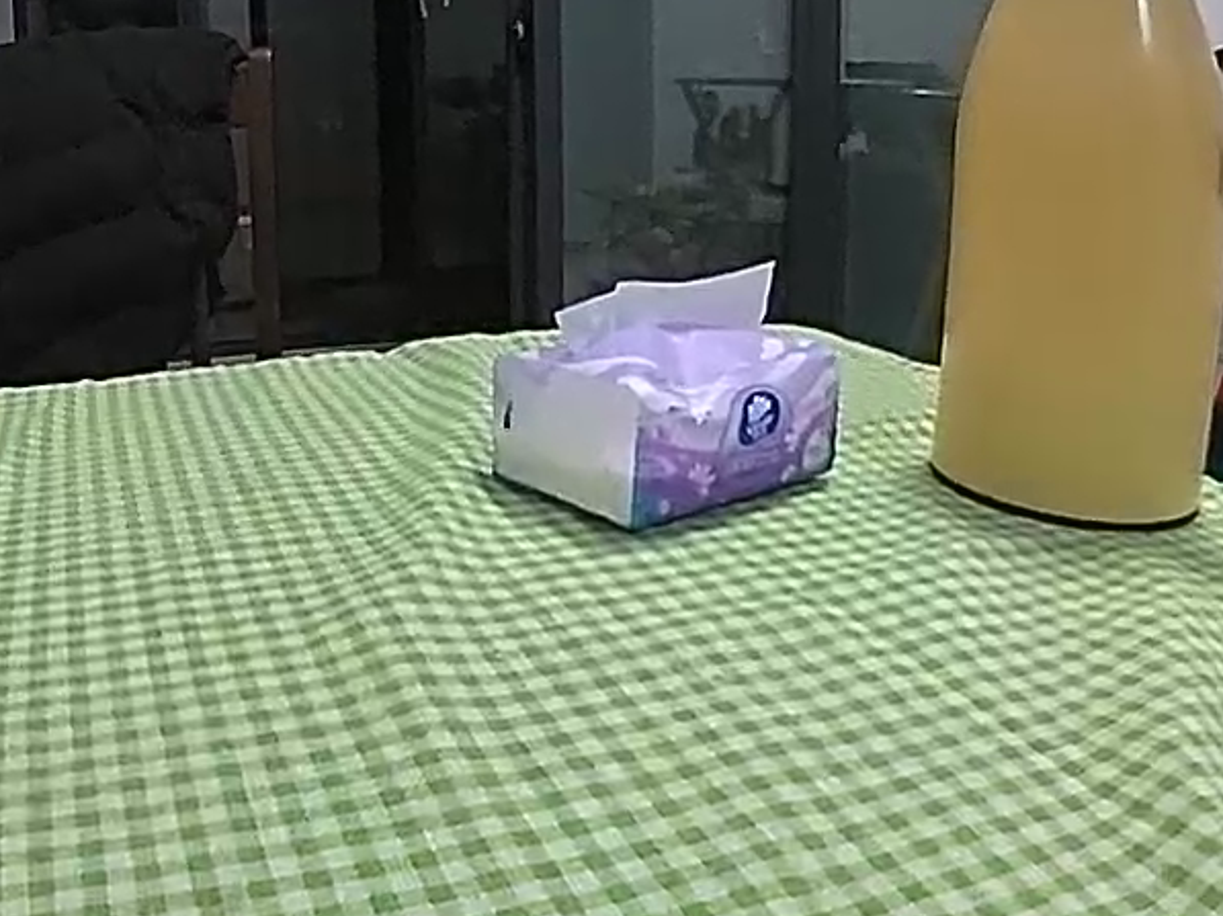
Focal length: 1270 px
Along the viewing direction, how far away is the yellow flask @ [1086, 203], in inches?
I'd estimate 18 inches.
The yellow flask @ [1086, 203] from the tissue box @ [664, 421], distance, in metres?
Around 0.21 metres, point to point.
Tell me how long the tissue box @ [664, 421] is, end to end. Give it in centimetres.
About 16 centimetres, I think.
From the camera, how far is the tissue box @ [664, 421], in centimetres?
Roughly 48 centimetres.
